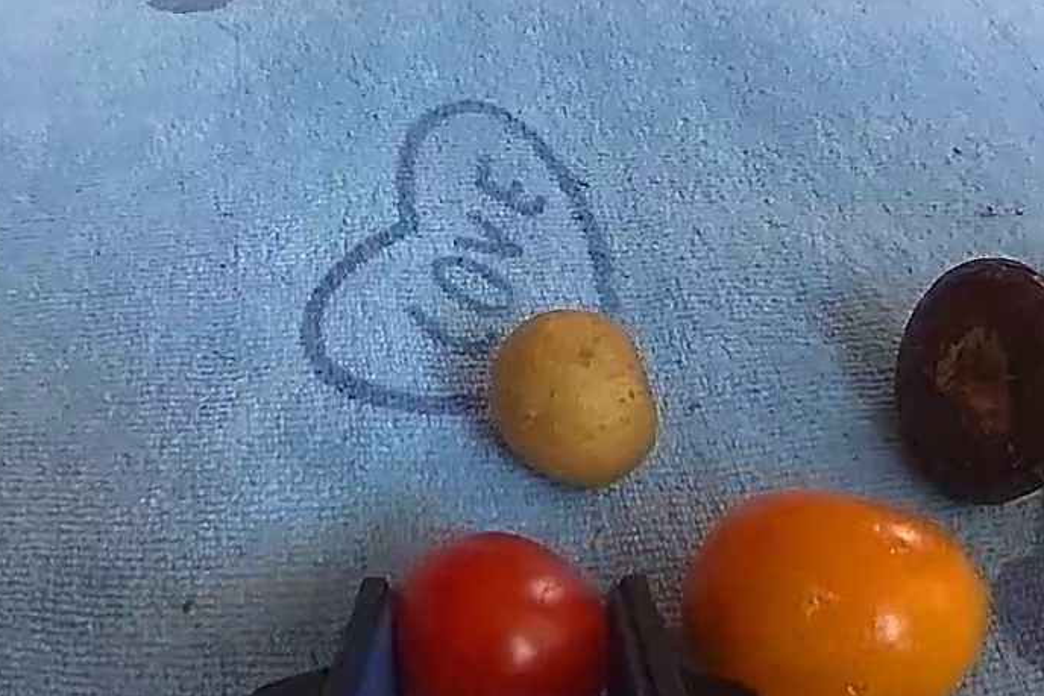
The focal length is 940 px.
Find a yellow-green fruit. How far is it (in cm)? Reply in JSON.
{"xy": [572, 396], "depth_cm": 13.5}
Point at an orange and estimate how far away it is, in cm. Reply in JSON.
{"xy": [835, 613], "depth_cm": 10.1}
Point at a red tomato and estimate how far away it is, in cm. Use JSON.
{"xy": [499, 642], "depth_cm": 10.5}
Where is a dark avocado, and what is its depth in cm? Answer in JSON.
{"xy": [996, 379], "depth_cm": 13.8}
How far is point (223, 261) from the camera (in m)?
0.17
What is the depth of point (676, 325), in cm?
17.1
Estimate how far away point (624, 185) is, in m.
0.19
